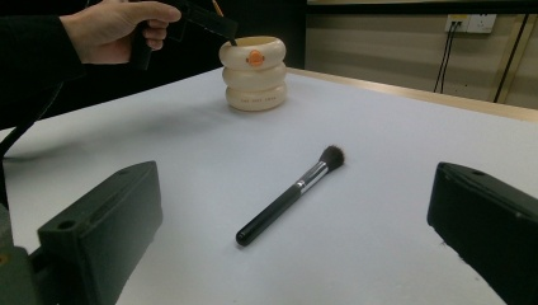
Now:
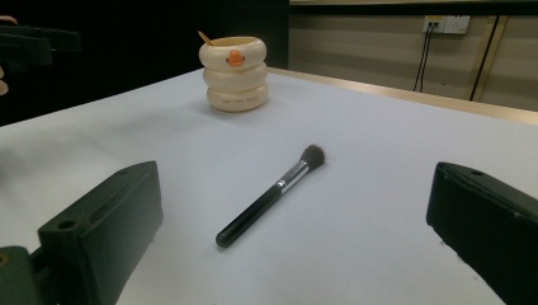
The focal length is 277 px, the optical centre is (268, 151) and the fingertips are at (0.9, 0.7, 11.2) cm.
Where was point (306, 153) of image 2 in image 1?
[325, 154]
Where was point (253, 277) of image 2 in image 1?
[272, 276]
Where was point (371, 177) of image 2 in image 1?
[390, 179]
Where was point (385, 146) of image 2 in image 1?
[405, 148]
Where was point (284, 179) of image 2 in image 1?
[304, 180]
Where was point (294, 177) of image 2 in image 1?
[313, 178]
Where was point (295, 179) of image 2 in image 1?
[314, 180]
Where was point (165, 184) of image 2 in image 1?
[171, 184]
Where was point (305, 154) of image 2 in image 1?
[324, 155]
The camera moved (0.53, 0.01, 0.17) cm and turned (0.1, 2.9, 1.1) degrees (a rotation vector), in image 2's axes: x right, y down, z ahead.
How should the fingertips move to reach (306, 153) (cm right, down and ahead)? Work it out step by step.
Match in image 1: (325, 154)
Lens distortion: small
Corrected for the turn = (325, 154) rotated by (-0.1, -2.9, -1.1) degrees = (311, 154)
Shift in x = 311 - 306 = 5 px, too small to triangulate
Depth by eye ~ 28.9 cm
Right of the camera = (x - centre x) * depth / focal length = (306 - 268) * 28.9 / 277 = 4.0 cm
Down from the camera = (y - centre y) * depth / focal length = (153 - 151) * 28.9 / 277 = 0.2 cm
From the fingertips = (right, down, depth) - fingertips = (4.0, 0.2, 28.9) - (0.9, 0.7, 11.2) = (3.1, -0.5, 17.7) cm
If I closed now, would that point be between the fingertips? no
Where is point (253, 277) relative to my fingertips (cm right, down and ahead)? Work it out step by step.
Match in image 1: (272, 276)
Lens distortion: small
Corrected for the turn = (272, 276) rotated by (-0.1, -2.9, -1.1) degrees = (260, 277)
Shift in x = 260 - 253 = 7 px, too small to triangulate
Depth by eye ~ 18.7 cm
Right of the camera = (x - centre x) * depth / focal length = (253 - 268) * 18.7 / 277 = -1.0 cm
Down from the camera = (y - centre y) * depth / focal length = (277 - 151) * 18.7 / 277 = 8.5 cm
From the fingertips = (right, down, depth) - fingertips = (-1.0, 8.5, 18.7) - (0.9, 0.7, 11.2) = (-1.9, 7.8, 7.5) cm
If I closed now, would that point be between the fingertips? no
